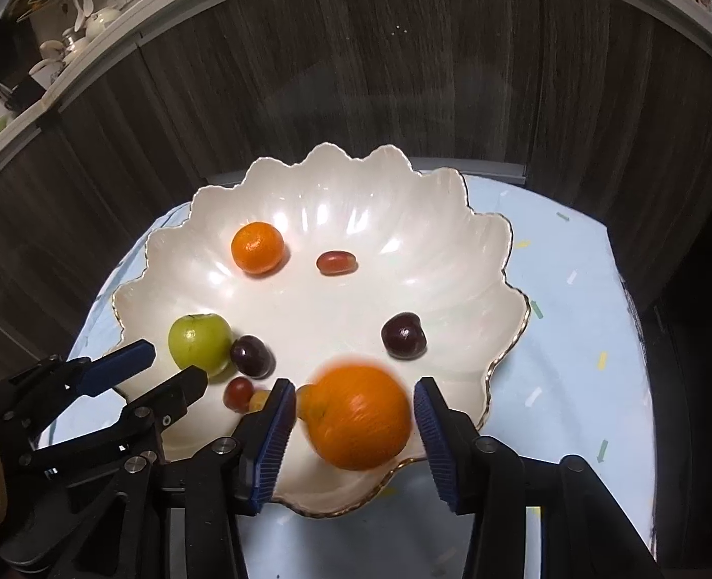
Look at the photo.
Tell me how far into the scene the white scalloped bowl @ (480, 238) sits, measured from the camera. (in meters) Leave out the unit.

0.186

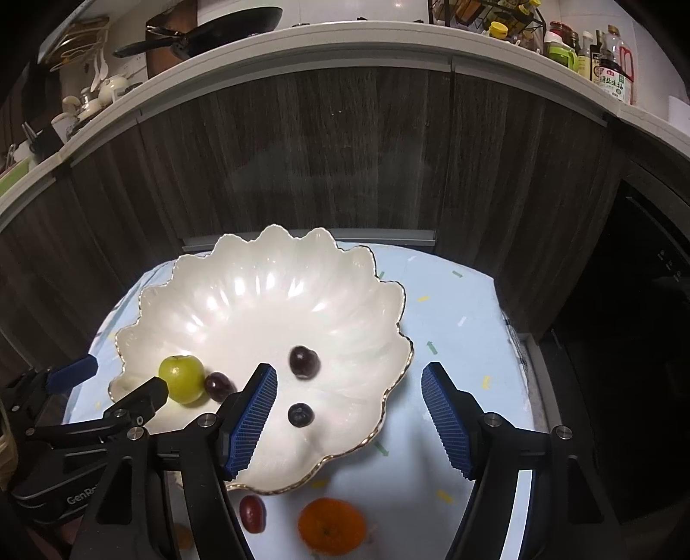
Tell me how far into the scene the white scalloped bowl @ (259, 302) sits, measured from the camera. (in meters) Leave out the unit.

0.300

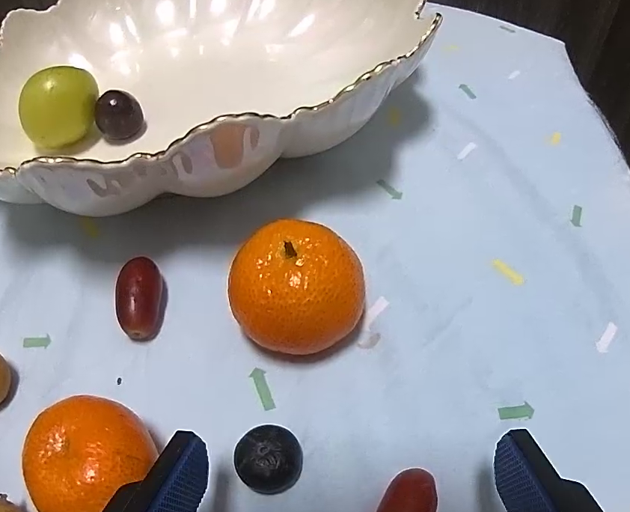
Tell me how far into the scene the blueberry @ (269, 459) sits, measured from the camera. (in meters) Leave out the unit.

0.128

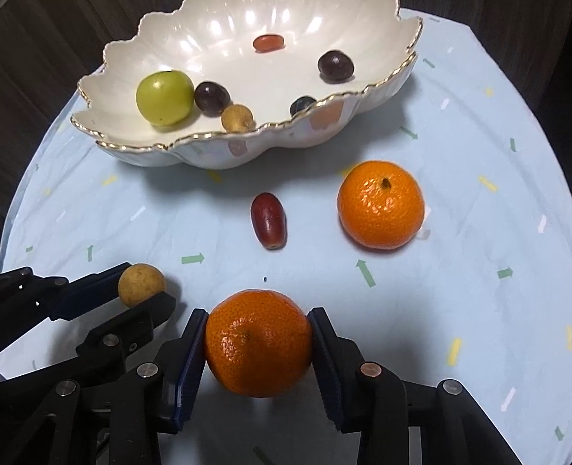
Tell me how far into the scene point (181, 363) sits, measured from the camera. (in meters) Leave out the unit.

0.078

